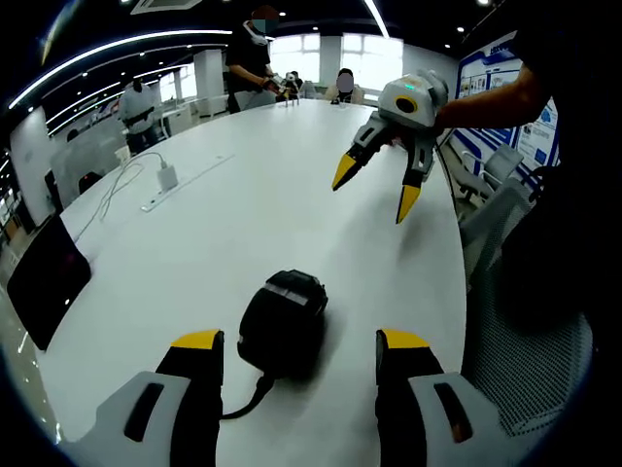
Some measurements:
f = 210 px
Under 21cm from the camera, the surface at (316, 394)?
Yes.
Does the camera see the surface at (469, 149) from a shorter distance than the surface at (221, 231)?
No.
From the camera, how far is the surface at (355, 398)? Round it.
Roughly 15cm.
